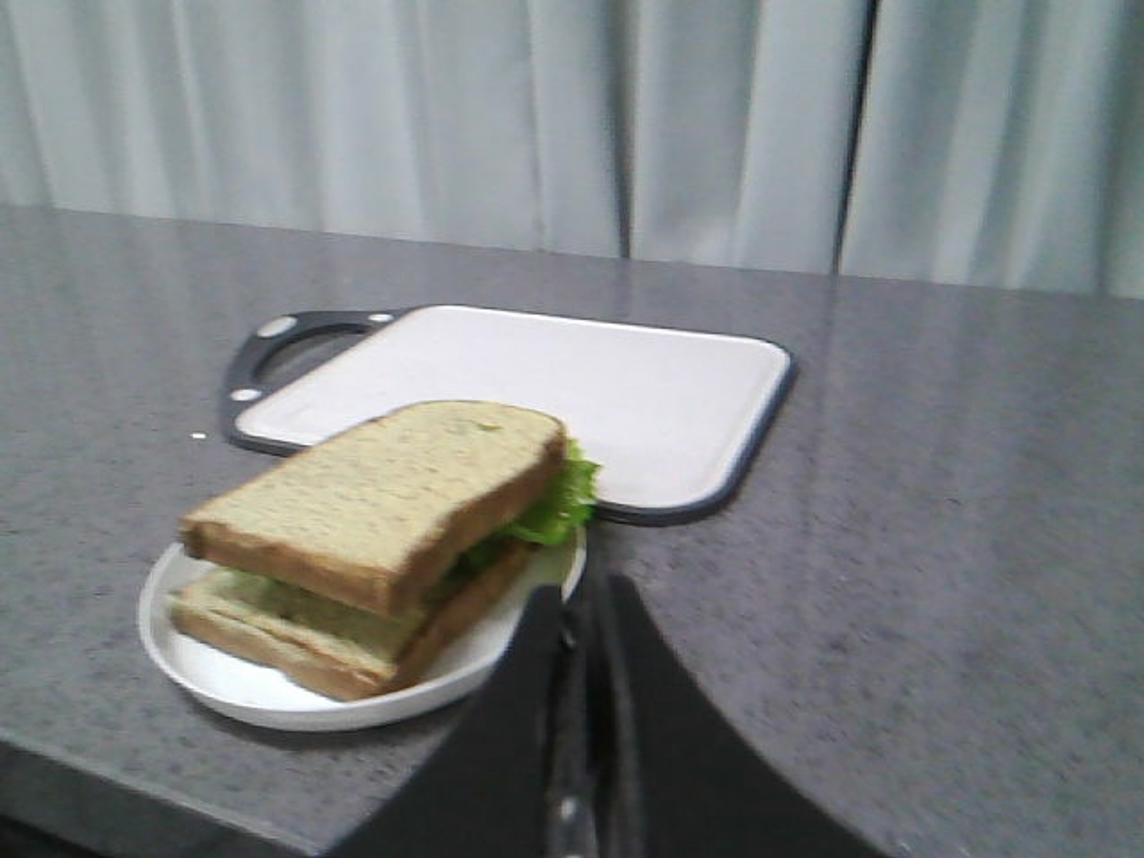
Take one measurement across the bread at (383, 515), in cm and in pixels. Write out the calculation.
Physical size ≈ 13.8 cm
Edge pixels: (264, 575), (562, 426)
Size in pixels = √((562 − 264)² + (575 − 426)²) = 333 px
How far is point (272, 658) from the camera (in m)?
0.343
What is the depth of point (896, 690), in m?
0.331
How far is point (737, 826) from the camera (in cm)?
6.3
